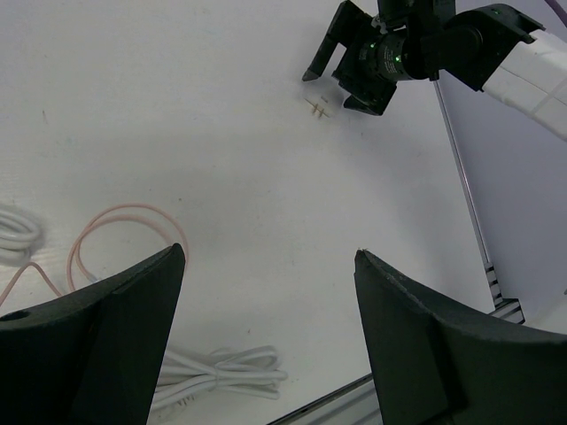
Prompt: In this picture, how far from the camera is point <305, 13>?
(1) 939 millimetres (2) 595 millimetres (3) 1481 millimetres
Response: 2

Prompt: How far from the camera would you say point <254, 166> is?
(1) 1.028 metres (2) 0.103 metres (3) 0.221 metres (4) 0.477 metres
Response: 4

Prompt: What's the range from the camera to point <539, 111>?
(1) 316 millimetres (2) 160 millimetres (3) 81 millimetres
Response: 1

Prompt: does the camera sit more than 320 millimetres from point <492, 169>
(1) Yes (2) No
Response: 1

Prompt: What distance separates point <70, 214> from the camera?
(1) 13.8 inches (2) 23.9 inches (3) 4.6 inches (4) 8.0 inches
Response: 1

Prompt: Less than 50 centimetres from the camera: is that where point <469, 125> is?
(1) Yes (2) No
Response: 2

